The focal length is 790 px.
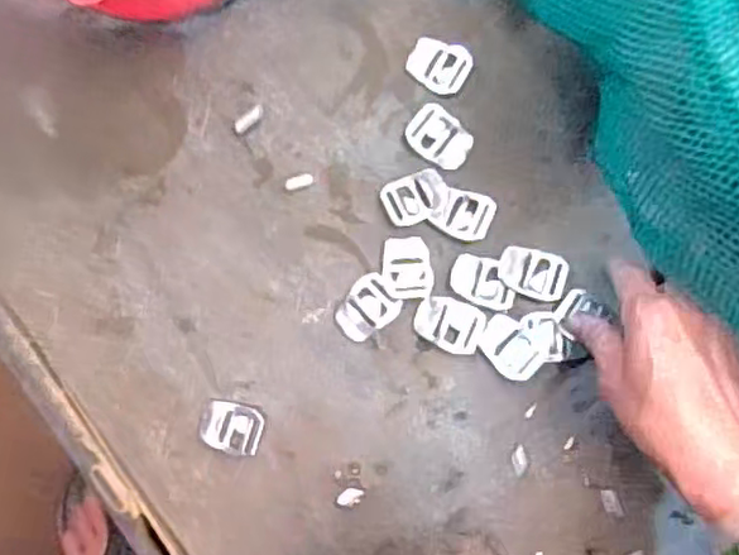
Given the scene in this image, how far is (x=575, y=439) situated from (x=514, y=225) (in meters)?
0.13

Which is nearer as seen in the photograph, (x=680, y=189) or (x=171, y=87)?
(x=680, y=189)

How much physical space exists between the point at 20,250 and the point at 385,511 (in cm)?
28.2

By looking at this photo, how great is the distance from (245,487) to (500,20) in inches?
12.74

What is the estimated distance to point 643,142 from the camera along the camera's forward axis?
46.8 cm

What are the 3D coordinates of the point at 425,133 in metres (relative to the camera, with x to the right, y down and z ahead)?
(0.034, -0.088, 0.484)

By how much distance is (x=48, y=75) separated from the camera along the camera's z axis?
51.4cm

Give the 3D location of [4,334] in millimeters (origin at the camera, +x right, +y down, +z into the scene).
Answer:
(-236, 37, 501)

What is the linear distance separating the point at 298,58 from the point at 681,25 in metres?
0.23

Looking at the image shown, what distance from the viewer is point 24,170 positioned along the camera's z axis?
510mm

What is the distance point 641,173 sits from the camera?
0.47m

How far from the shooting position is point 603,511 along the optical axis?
46.0cm

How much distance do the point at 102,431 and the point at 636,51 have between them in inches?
15.46

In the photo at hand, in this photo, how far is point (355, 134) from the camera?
494 mm

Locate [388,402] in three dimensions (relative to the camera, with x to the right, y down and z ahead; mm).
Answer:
(11, 74, 473)

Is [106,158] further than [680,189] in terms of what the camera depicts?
Yes

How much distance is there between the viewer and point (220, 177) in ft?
1.63

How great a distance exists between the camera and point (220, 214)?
492mm

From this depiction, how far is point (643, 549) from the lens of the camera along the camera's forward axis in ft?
1.49

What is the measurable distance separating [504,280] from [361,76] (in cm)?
15.6
